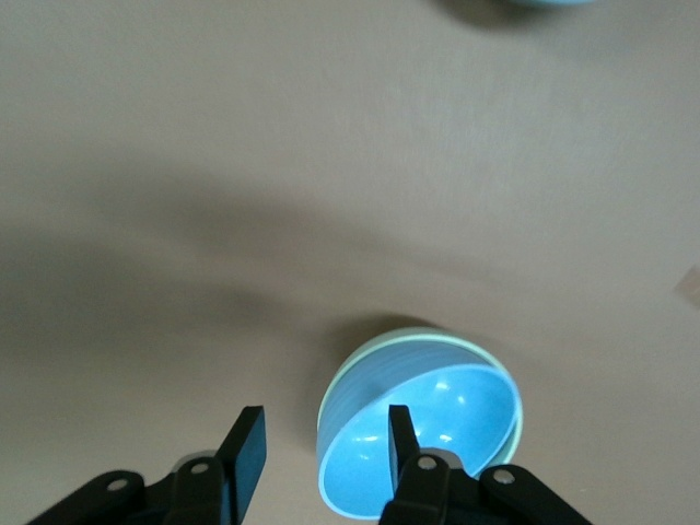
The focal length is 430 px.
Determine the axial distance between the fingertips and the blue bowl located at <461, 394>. Still 12.3 centimetres.
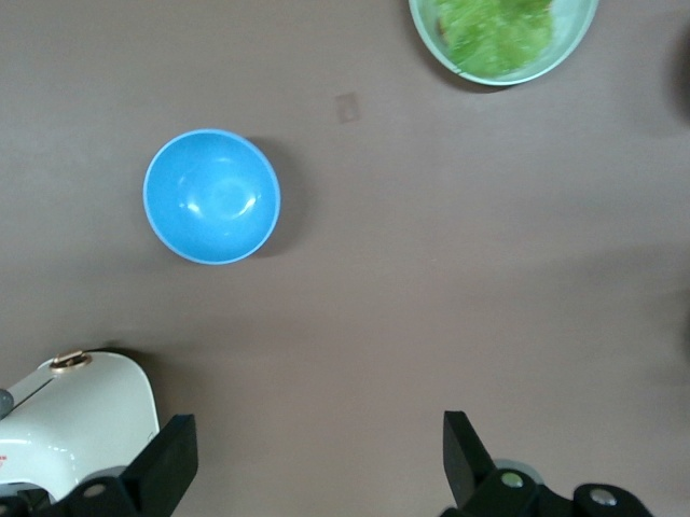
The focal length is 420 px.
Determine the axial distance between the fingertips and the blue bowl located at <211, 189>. Still 30.5 centimetres.
